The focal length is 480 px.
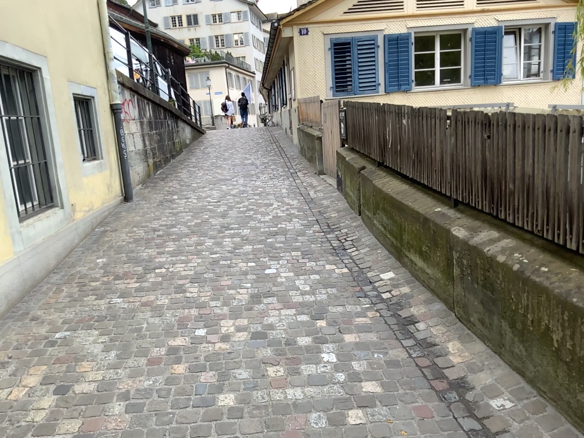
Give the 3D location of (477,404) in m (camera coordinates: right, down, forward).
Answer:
(0.89, 0.86, 2.26)

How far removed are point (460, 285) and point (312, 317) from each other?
0.97 meters

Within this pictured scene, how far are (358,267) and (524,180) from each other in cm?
186

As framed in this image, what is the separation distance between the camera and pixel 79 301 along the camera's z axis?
360 centimetres

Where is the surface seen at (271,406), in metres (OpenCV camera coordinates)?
(-0.07, 0.89, 2.31)

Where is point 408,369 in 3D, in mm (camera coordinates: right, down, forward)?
(644, 798, 2572)

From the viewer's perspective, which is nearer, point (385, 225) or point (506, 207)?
point (506, 207)

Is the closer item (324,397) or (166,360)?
(324,397)

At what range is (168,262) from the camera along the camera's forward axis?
444cm

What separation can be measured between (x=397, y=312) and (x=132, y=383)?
1.69m

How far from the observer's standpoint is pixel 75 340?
9.85 ft

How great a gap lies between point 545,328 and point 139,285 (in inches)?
115

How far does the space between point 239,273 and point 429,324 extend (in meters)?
1.68

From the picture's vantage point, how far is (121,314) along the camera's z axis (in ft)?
11.0

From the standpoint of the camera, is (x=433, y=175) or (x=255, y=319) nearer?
(x=255, y=319)

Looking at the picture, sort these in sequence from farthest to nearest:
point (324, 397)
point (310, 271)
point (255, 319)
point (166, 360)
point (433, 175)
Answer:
point (310, 271), point (433, 175), point (255, 319), point (166, 360), point (324, 397)

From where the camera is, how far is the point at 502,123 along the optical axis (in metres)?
2.54

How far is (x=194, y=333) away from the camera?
3.05 meters

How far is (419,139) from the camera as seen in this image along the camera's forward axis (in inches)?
145

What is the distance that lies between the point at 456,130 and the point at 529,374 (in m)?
1.51

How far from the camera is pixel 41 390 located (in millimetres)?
2490

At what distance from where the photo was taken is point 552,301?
2.05 meters

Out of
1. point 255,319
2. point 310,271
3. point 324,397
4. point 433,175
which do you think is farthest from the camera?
point 310,271
